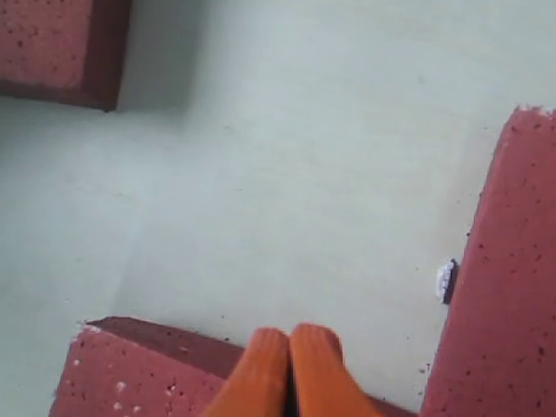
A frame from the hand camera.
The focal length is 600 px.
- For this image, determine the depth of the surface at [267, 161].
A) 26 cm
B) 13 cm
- A
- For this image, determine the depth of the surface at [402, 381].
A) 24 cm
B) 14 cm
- A
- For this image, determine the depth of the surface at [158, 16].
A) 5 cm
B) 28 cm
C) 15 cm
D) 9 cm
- B
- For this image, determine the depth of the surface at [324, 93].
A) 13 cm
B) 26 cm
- B
